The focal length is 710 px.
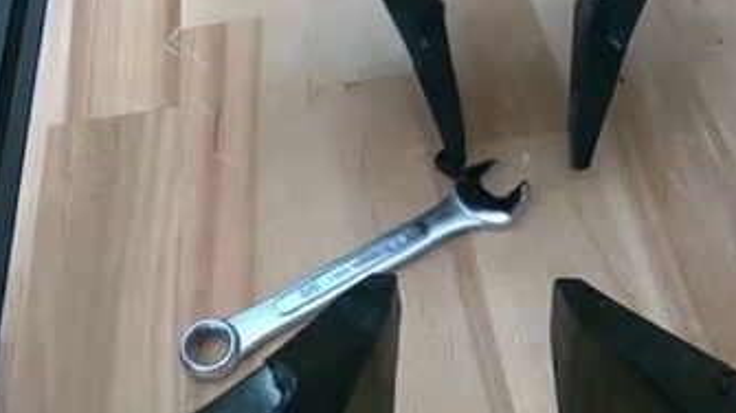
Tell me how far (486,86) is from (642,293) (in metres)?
0.09

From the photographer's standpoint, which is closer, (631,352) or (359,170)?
(631,352)

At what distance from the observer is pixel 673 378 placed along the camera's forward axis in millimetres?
70

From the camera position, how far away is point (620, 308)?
0.292ft

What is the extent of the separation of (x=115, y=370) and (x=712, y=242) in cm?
17.1

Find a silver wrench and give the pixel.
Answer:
[361, 269]

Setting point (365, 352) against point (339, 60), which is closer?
point (365, 352)

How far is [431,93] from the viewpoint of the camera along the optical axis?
0.700 feet

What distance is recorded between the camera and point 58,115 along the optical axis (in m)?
0.25

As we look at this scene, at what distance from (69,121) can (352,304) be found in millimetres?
194

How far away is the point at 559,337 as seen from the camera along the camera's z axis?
0.322ft

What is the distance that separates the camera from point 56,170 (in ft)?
0.79

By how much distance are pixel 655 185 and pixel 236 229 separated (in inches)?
5.10

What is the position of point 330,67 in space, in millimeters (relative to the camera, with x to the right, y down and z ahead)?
(-13, -50, 253)

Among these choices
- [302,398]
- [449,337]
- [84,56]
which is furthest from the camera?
[84,56]

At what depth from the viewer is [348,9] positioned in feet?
0.88

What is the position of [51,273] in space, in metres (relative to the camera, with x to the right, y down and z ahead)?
(-0.094, 0.020, 0.217)

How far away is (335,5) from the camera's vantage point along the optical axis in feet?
0.88
